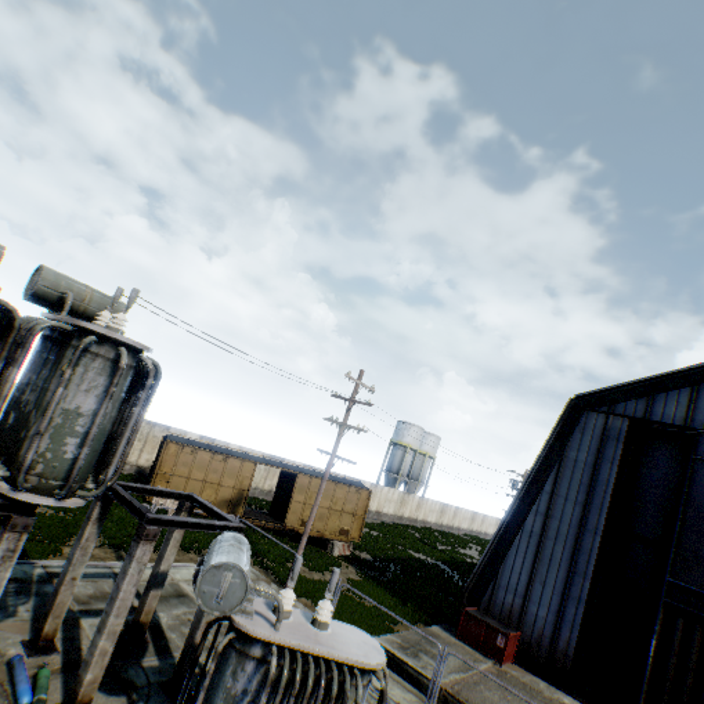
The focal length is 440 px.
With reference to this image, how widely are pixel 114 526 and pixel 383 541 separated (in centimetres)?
2373

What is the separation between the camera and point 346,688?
21.6 ft

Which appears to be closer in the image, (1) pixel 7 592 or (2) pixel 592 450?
(1) pixel 7 592

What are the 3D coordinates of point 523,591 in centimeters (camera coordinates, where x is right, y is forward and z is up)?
(700, 1799, -991)

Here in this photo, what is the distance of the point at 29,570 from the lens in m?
11.9

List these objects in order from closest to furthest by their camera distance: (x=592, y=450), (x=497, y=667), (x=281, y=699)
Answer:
1. (x=281, y=699)
2. (x=497, y=667)
3. (x=592, y=450)

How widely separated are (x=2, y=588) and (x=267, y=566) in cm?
1462

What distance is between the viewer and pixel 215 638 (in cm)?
774

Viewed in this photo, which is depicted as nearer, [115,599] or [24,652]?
[115,599]

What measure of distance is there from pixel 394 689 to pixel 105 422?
11570 millimetres

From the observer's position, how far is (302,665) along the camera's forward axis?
6.94m

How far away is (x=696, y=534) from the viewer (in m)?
15.6

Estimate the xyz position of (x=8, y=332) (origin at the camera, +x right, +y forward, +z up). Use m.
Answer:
(-5.31, 6.68, 0.27)

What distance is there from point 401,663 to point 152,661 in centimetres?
774

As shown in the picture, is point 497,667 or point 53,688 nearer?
point 53,688

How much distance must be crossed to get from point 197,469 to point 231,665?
17.9 meters

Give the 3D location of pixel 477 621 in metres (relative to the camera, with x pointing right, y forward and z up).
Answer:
(4.90, 17.06, -10.64)

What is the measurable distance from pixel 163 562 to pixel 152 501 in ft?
41.4

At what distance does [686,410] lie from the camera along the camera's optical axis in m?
17.3

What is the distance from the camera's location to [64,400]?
22.6ft

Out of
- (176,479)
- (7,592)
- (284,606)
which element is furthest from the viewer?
(176,479)

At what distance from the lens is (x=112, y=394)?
22.7ft

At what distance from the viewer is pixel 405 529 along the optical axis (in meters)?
48.0
